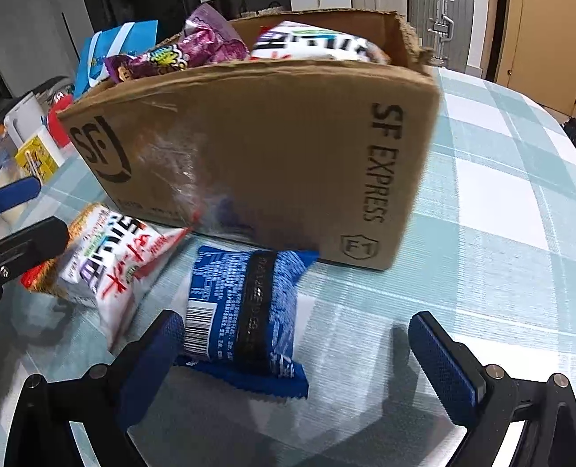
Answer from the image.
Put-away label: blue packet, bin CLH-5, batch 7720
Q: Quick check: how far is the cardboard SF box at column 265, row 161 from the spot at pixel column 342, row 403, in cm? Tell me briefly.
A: Straight line: 11.8 centimeters.
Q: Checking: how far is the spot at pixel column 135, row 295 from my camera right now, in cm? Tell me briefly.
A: Maybe 14.4 centimeters.
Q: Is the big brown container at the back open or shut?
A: Open
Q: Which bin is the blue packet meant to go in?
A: Bin CLH-5
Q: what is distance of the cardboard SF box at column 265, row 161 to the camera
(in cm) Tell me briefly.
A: The cardboard SF box at column 265, row 161 sits about 10.6 centimeters away.
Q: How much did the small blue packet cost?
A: The photo can't show its price.
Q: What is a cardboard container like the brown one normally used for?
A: Packing and shipping things
